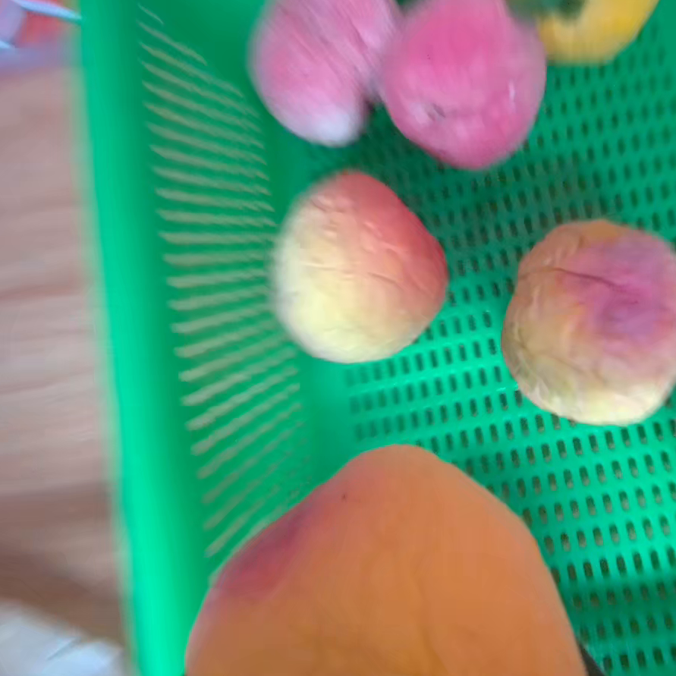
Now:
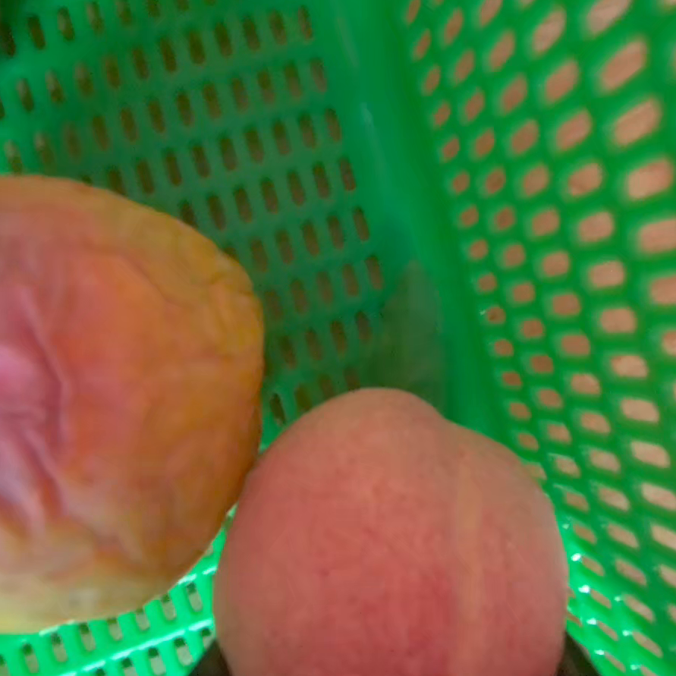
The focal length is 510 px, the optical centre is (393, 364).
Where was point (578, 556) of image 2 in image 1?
out of view
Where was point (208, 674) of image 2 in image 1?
on the gripper
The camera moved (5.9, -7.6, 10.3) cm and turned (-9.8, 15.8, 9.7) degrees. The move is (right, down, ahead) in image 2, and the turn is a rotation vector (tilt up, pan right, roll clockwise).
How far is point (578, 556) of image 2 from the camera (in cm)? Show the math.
In image 1: out of view, so can't triangulate
Depth ~ 12.0 cm
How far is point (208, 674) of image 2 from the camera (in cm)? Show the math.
In image 1: it moves with the camera, so can't triangulate
Depth ~ 8.2 cm
